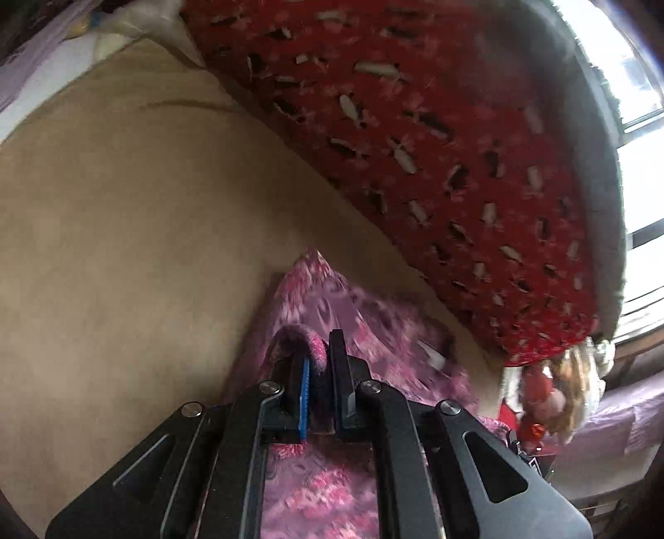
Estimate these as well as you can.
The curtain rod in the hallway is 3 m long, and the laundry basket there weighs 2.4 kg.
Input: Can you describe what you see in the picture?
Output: Your black gripper is holding a piece of purple floral fabric over a tan surface, with a red patterned, cushion-like item above it and a bright window on the right.
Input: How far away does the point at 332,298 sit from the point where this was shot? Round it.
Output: 18 centimetres
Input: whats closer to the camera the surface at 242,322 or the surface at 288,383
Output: The surface at 288,383
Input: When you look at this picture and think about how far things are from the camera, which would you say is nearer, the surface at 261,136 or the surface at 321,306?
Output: The surface at 321,306
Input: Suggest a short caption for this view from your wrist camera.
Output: Gripper grasping purple floral fabric
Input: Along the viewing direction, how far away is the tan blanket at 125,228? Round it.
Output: 13 centimetres
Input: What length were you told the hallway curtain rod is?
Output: 3 m
